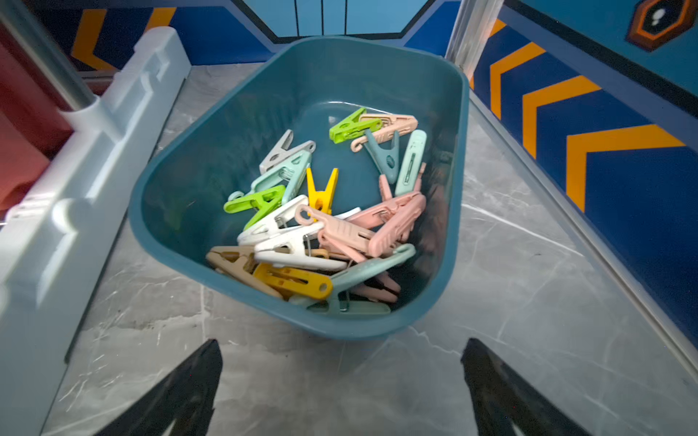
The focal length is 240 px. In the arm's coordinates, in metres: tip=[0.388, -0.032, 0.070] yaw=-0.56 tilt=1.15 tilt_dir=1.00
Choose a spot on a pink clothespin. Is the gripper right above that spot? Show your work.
Pink clothespin: at (396, 123)
Where the gripper would land: (340, 375)
Offset right in the image ≈ 0.052 m
Offset up in the image ≈ 0.193 m
Image right, in the arm's axes = (cos(yaw), sin(yaw)) = (cos(-0.56), sin(-0.56)) = (0.847, -0.531)
Image up, in the arm's axes = (-sin(yaw), cos(yaw)) = (0.531, 0.847)
Move = offset right × image right + offset up × image up = 0.052 × (0.847, -0.531) + 0.193 × (0.531, 0.847) = (0.147, 0.136) m
Goal = tip + move = (0.388, -0.032) + (0.147, 0.136) = (0.535, 0.104) m
Distance to move = √(0.147² + 0.136²) = 0.200 m
Lined up (within 0.02 m)? 0.200 ≥ 0.02, so no
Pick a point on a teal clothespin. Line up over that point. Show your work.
Teal clothespin: at (386, 158)
Where the gripper would land: (340, 375)
Offset right in the image ≈ 0.037 m
Offset up in the image ≈ 0.141 m
Image right, in the arm's axes = (cos(yaw), sin(yaw)) = (cos(-0.56), sin(-0.56)) = (0.847, -0.531)
Image up, in the arm's axes = (-sin(yaw), cos(yaw)) = (0.531, 0.847)
Move = offset right × image right + offset up × image up = 0.037 × (0.847, -0.531) + 0.141 × (0.531, 0.847) = (0.106, 0.100) m
Goal = tip + move = (0.388, -0.032) + (0.106, 0.100) = (0.494, 0.068) m
Distance to move = √(0.106² + 0.100²) = 0.146 m
Lined up already (within 0.02 m)? 0.146 ≥ 0.02, so no
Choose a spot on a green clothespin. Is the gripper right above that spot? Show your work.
Green clothespin: at (350, 129)
Where the gripper would land: (340, 375)
Offset right in the image ≈ 0.007 m
Offset up in the image ≈ 0.188 m
Image right, in the arm's axes = (cos(yaw), sin(yaw)) = (cos(-0.56), sin(-0.56)) = (0.847, -0.531)
Image up, in the arm's axes = (-sin(yaw), cos(yaw)) = (0.531, 0.847)
Move = offset right × image right + offset up × image up = 0.007 × (0.847, -0.531) + 0.188 × (0.531, 0.847) = (0.106, 0.156) m
Goal = tip + move = (0.388, -0.032) + (0.106, 0.156) = (0.494, 0.124) m
Distance to move = √(0.106² + 0.156²) = 0.189 m
Lined up (within 0.02 m)? 0.189 ≥ 0.02, so no
